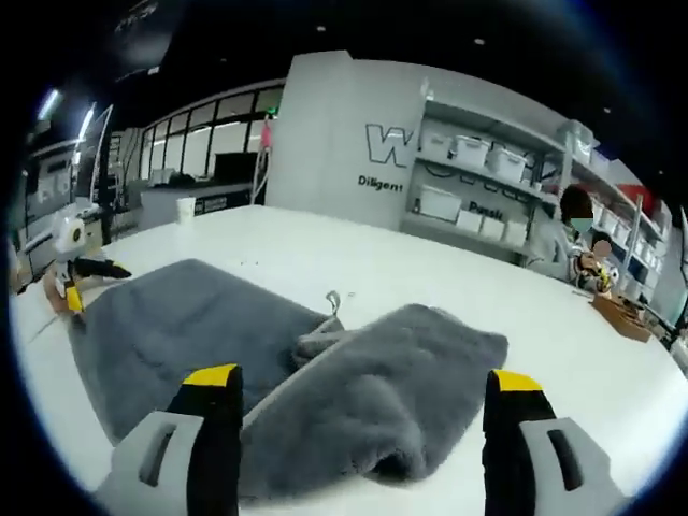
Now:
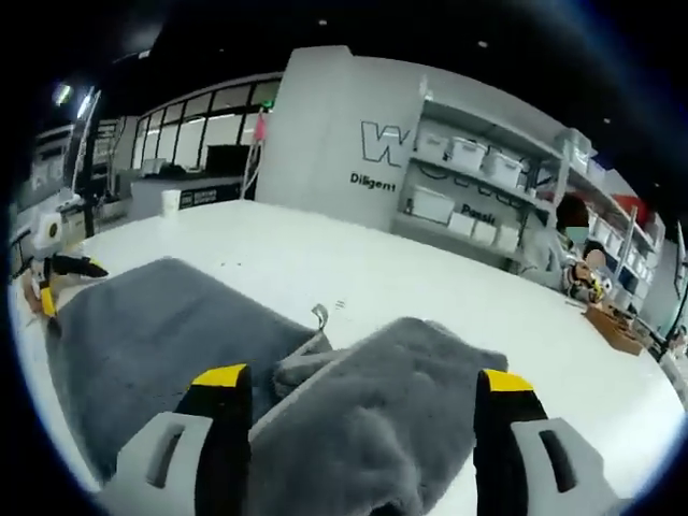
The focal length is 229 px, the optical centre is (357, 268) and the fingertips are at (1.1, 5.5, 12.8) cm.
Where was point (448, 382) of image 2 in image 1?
[451, 359]
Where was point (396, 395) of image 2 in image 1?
[400, 367]
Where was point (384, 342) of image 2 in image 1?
[390, 324]
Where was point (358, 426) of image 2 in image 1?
[365, 389]
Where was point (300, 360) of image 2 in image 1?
[316, 337]
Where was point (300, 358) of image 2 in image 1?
[316, 335]
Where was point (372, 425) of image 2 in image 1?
[377, 389]
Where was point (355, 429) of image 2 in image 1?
[362, 392]
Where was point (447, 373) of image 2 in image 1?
[450, 351]
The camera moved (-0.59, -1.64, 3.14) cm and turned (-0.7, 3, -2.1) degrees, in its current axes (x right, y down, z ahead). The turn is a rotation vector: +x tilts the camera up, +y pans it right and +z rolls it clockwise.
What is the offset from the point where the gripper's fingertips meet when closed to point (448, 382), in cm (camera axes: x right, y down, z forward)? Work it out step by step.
Match in image 1: (451, 359)
Lens distortion: too large to triangulate
Depth ~ 21.4 cm
Right of the camera ~ 10.0 cm
Down from the camera ~ 12.5 cm
Offset = (right, down, depth) - fingertips = (10.0, 12.5, 21.4) - (1.1, 5.5, 12.8) = (8.9, 7.0, 8.6) cm
Would the fingertips close on that exact spot? no
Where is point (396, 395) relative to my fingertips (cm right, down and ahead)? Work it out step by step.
Match in image 1: (400, 367)
Lens distortion: too large to triangulate
Depth ~ 17.9 cm
Right of the camera ~ 3.4 cm
Down from the camera ~ 11.3 cm
Offset = (right, down, depth) - fingertips = (3.4, 11.3, 17.9) - (1.1, 5.5, 12.8) = (2.3, 5.8, 5.1) cm
Would the fingertips close on that exact spot? no
